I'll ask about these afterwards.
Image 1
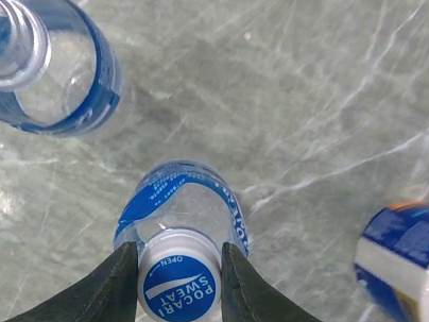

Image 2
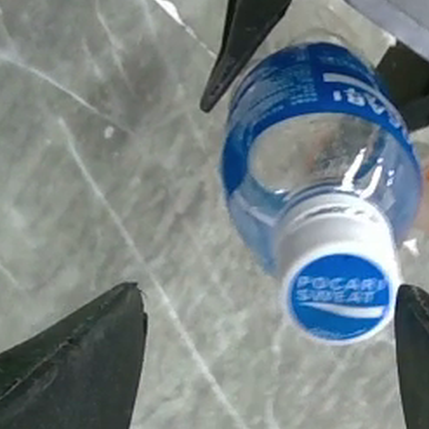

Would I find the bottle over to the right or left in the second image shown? Right.
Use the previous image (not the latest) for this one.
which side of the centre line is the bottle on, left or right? Left.
